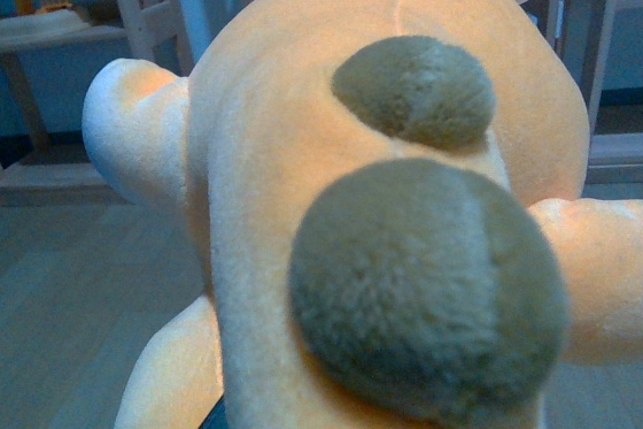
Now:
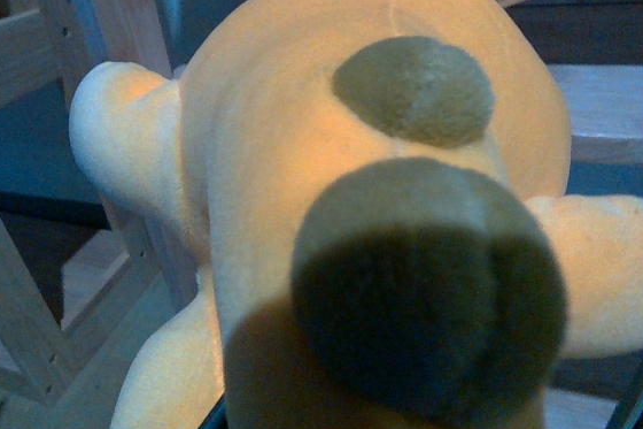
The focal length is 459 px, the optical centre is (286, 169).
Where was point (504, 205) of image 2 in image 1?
on the gripper
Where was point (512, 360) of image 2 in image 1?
on the gripper
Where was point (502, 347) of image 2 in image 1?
on the gripper
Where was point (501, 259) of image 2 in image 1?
on the gripper
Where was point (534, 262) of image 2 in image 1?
on the gripper
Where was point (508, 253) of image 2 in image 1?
on the gripper
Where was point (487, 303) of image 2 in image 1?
on the gripper
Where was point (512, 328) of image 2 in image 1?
on the gripper
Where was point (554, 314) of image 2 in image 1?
on the gripper
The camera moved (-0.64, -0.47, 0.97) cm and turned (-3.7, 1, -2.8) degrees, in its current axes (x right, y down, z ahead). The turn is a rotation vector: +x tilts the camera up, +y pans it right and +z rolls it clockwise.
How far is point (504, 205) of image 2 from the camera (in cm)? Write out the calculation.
Same point in image 1: it moves with the camera, so can't triangulate
Estimated depth ~ 7.3 cm
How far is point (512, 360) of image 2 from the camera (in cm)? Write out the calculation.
Same point in image 1: it moves with the camera, so can't triangulate
Estimated depth ~ 6.6 cm
